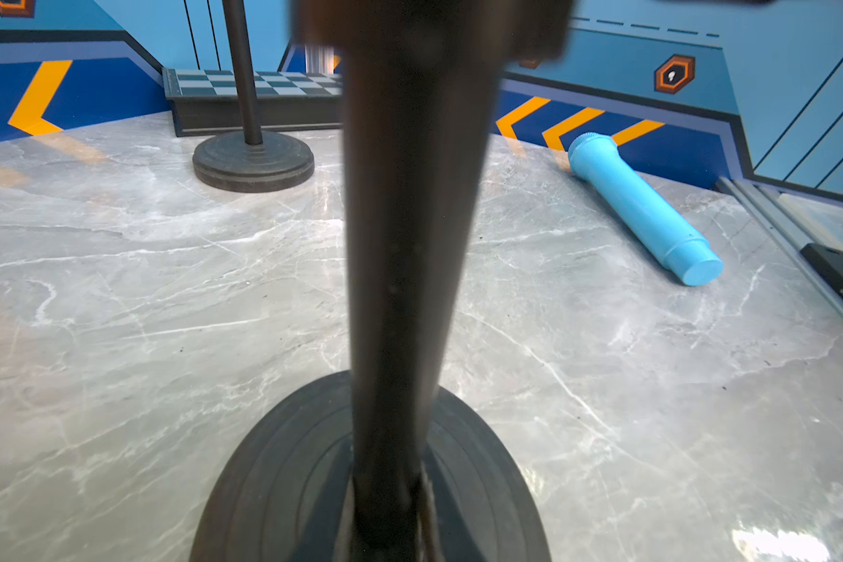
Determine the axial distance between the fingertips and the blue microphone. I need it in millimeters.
About 222 mm
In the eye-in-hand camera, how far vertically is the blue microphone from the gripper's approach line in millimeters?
Up by 12 mm
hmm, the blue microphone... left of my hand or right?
Right
